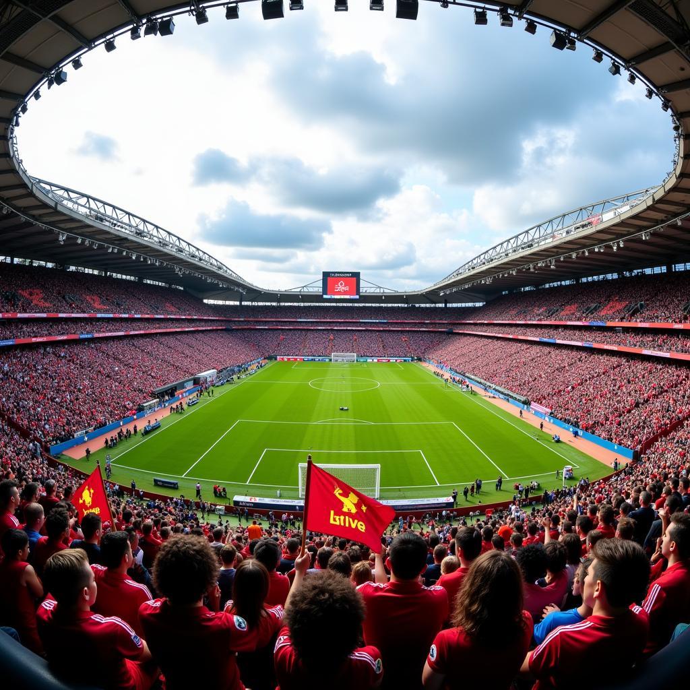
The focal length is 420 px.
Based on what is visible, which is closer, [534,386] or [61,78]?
[61,78]

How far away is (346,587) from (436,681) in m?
0.95

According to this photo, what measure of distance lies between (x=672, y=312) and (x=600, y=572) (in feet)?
131

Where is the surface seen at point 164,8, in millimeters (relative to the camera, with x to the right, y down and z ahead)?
(-5100, -9488, 11750)

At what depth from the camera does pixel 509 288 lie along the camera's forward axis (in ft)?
249

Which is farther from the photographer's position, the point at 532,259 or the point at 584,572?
the point at 532,259

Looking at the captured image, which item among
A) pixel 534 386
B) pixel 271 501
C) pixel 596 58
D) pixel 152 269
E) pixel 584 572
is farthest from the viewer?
pixel 152 269

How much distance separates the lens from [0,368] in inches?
1153

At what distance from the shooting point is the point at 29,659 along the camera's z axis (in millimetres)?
1796

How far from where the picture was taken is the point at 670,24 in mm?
10844

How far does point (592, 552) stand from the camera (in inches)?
118

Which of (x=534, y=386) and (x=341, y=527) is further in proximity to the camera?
(x=534, y=386)

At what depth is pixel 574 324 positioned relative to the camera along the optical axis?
45438 mm

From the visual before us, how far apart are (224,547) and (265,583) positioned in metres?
2.68

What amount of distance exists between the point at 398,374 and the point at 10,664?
201ft

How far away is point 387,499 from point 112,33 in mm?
21859

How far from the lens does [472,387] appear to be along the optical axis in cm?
5184

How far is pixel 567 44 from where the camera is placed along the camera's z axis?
12.3 m

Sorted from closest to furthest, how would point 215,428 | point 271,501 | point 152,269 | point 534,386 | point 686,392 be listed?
point 271,501 < point 686,392 < point 215,428 < point 534,386 < point 152,269

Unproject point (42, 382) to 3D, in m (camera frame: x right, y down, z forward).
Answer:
(-22.34, 2.76, 30.75)

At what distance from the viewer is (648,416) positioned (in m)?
27.5

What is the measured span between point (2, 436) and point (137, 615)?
23312 mm

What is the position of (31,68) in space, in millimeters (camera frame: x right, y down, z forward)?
(-10153, -8953, 13492)
